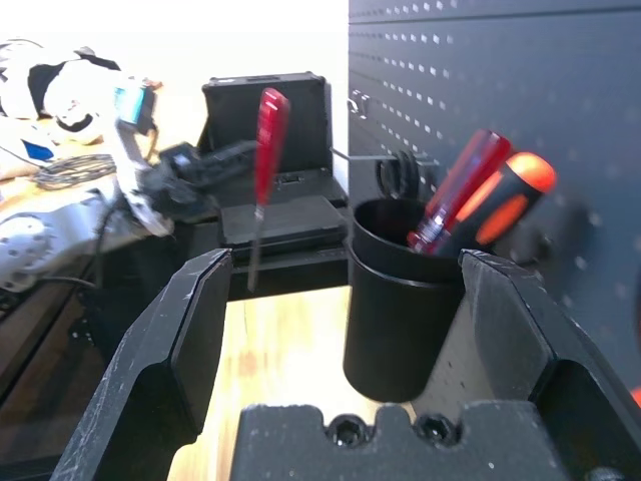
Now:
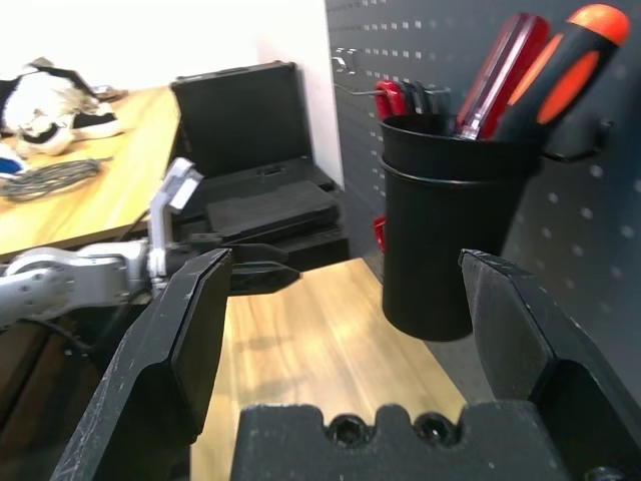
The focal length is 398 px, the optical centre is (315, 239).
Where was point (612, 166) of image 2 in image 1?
[549, 275]
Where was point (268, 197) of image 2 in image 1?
[281, 208]
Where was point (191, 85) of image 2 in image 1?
[222, 89]
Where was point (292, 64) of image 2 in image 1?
[322, 78]
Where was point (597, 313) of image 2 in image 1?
hidden
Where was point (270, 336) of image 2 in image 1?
[259, 352]
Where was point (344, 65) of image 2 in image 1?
[356, 109]
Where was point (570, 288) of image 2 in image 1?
hidden
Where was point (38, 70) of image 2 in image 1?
[81, 58]
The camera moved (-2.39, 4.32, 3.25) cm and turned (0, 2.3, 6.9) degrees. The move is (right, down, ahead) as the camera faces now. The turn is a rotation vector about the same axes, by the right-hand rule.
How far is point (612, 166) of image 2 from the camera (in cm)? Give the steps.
Match in image 1: (549, 275)
Lens distortion: small
Corrected for the turn = (549, 275) rotated by (0, -2.3, -6.9) degrees = (531, 247)
Parallax in x = 531 − 612 = -81 px
Pixels from centre = 531 − 315 = 216 px
Depth = (focal length × move right − pixels from centre × move ahead) ÷ parallax = (398 × (-2.39) − 216 × 3.25) ÷ (-81) = (-951.22 − 702) ÷ (-81) = -1653.22 ÷ (-81) = 20.4 cm
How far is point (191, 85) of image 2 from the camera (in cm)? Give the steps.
Match in image 1: (222, 89)
Lens distortion: small
Corrected for the turn = (222, 89) rotated by (0, -2.3, -6.9) degrees = (187, 101)
Parallax in y = 101 − 85 = 16 px
Pixels from centre = 101 − 239 = -138 px
Depth = (focal length × move down − pixels from centre × move ahead) ÷ parallax = (398 × 4.32 − (-138) × 3.25) ÷ 16 = (1719.36 − (-448.5)) ÷ 16 = 2167.86 ÷ 16 = 135.5 cm
